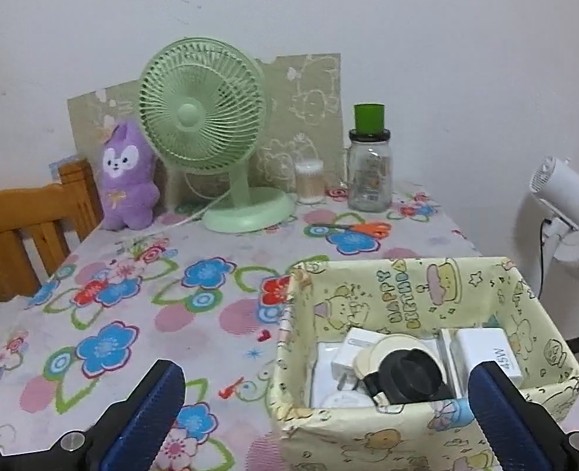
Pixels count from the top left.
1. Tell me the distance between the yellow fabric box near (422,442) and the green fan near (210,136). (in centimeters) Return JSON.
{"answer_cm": 45.9}
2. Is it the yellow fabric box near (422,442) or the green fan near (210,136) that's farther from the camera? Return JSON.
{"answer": "green fan"}
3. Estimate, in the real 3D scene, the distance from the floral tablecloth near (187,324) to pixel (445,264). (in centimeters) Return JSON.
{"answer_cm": 28.7}
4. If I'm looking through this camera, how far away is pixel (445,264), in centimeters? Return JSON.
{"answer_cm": 28.9}
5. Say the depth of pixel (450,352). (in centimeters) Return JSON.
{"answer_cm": 27.8}
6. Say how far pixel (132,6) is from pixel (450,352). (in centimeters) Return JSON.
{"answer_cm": 79.5}
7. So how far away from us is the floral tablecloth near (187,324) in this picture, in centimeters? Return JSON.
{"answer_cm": 40.2}
